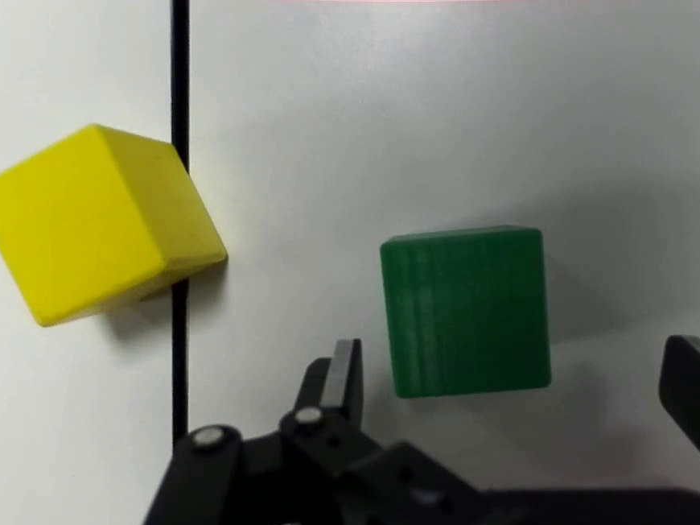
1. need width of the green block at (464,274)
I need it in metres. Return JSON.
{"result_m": 0.048}
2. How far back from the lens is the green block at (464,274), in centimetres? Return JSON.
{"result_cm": 16.6}
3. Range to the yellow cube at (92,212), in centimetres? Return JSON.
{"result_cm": 17.0}
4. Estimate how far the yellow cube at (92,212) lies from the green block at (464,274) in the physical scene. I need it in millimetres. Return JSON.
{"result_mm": 116}
